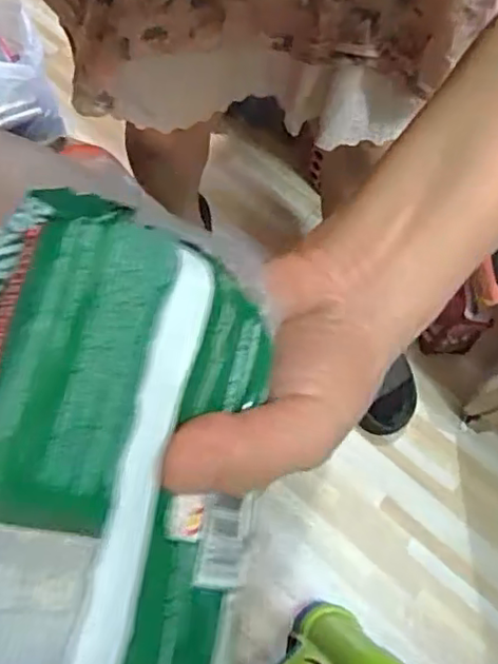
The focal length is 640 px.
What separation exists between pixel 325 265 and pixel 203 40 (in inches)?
15.17

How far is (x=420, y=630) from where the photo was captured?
0.963 meters

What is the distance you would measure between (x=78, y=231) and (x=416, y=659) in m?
0.952

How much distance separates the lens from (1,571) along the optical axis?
0.445ft

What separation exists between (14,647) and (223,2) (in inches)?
19.92

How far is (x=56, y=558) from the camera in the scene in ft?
0.480

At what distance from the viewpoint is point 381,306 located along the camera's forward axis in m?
0.236

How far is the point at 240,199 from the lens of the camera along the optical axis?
47.51 inches

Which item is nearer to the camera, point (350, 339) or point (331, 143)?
point (350, 339)

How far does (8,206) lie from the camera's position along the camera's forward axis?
68.3cm

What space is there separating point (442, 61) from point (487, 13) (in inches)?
2.08

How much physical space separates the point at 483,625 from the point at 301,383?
0.892m

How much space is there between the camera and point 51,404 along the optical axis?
143 millimetres

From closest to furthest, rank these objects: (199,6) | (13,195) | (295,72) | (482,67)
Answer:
(482,67)
(199,6)
(295,72)
(13,195)

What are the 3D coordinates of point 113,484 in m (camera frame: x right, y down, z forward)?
(-0.033, 0.036, 0.159)

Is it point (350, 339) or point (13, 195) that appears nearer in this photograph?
point (350, 339)

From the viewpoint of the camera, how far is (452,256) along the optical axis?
0.243m

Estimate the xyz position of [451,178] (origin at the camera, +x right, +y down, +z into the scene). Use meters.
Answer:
(0.076, -0.060, 0.241)

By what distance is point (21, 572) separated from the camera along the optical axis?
14.0 centimetres

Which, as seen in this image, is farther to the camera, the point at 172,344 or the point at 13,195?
the point at 13,195

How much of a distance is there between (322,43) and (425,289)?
1.167 ft

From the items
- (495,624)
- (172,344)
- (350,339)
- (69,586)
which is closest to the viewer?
(69,586)

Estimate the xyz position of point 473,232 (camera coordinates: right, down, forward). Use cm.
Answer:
(8.4, -4.0, 24.5)
